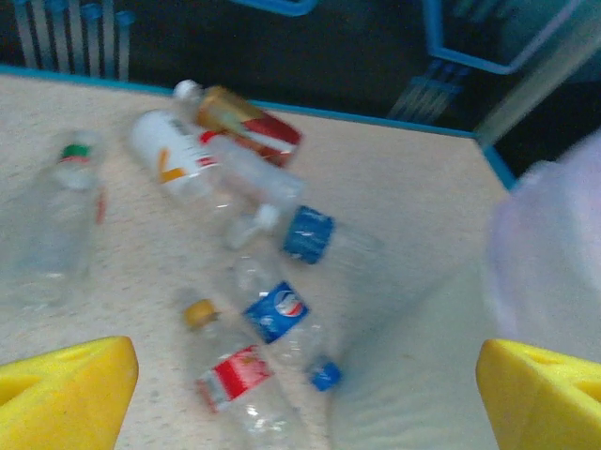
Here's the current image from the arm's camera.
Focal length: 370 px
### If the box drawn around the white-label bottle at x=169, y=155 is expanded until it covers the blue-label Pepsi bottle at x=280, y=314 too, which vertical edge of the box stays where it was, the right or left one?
Left

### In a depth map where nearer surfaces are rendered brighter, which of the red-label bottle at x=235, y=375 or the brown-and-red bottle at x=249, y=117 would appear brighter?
The red-label bottle

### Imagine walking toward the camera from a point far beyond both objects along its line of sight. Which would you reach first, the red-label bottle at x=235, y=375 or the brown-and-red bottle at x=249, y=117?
The brown-and-red bottle

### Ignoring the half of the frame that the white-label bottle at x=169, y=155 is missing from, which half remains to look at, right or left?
Left

